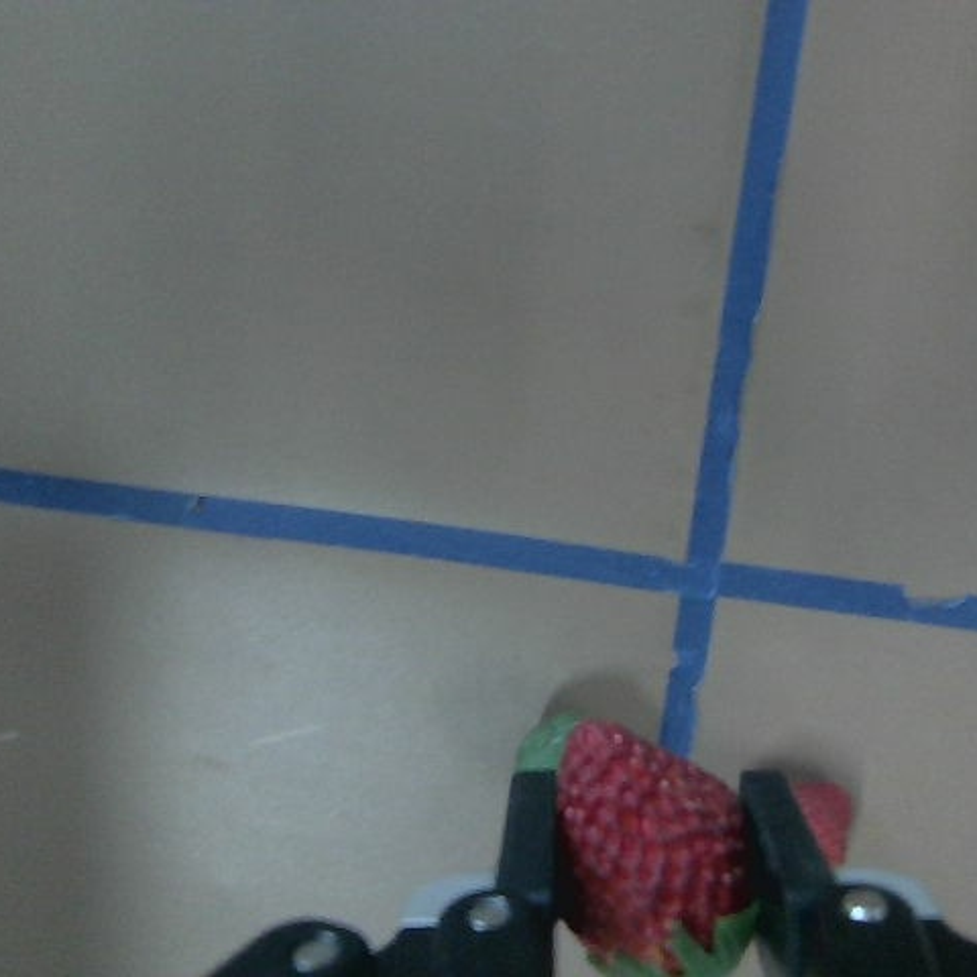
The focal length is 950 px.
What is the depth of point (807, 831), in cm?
13.6
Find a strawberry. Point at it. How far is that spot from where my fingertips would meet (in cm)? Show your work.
Where the fingertips would meet: pixel (648, 832), depth ~ 16.0 cm
Strawberry: pixel (652, 833), depth ~ 13.2 cm
Forward = object depth - fingertip depth = 13.2 - 16.0 = -2.8 cm
Right of the fingertips ~ -0.2 cm
Down from the fingertips ~ -1.0 cm
Distance = sqrt(forward**2 + right**2 + down**2) = sqrt((-2.8)**2 + (-0.2)**2 + (-1.0)**2) = 3.0 cm
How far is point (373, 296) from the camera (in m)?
0.245
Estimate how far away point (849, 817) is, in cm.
25.5
